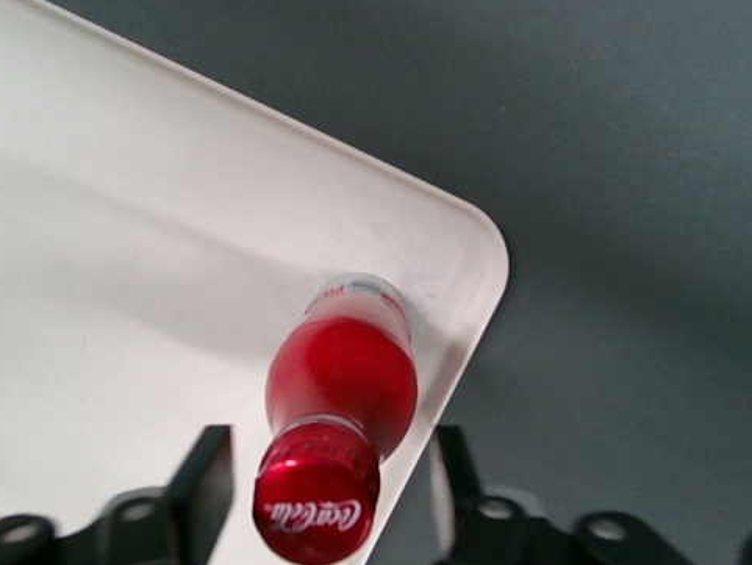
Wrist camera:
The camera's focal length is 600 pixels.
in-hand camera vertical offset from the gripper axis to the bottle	up by 0.013 m
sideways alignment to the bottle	right by 0.004 m
